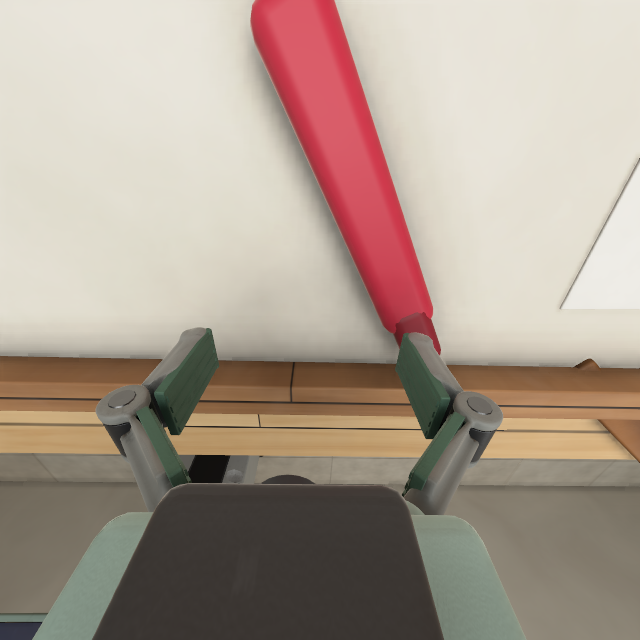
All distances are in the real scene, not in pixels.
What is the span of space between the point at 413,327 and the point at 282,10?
0.152 metres

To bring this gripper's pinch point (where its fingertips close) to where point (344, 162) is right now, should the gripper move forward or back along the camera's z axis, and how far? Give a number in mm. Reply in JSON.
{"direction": "back", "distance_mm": 20}

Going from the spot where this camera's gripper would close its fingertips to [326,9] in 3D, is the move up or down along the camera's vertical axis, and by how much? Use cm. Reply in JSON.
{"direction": "up", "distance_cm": 12.8}

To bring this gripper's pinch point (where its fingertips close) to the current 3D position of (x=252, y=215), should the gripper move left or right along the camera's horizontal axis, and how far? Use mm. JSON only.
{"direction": "left", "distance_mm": 34}

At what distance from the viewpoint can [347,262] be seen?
0.547ft

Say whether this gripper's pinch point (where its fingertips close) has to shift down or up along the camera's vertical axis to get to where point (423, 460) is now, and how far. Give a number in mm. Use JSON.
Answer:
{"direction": "down", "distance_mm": 24}

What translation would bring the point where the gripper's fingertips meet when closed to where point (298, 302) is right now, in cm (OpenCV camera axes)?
(-0.9, -2.8, 4.6)

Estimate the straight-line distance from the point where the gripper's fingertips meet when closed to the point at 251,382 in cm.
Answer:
7.2

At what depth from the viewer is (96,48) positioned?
0.115 metres

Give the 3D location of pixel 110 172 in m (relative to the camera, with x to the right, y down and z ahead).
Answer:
(-0.115, -0.081, 0.140)

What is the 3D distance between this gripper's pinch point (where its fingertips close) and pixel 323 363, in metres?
0.074

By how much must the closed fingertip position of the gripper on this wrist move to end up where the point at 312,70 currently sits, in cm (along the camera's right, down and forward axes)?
(0.3, -11.3, -3.6)

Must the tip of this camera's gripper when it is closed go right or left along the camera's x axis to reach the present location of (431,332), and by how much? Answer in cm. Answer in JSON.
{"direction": "right", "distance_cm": 7.8}

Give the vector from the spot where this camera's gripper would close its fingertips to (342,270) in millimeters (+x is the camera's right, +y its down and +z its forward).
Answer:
(21, -48, 34)

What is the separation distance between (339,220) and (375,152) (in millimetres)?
33

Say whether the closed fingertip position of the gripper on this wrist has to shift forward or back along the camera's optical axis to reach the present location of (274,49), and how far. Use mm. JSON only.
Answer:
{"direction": "back", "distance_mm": 38}

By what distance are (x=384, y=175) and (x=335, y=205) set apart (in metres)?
0.026

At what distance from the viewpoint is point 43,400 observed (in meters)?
0.186

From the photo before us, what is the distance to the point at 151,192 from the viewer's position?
14.5 centimetres

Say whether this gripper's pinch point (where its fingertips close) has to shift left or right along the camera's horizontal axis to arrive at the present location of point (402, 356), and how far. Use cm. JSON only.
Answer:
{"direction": "right", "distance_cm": 4.8}
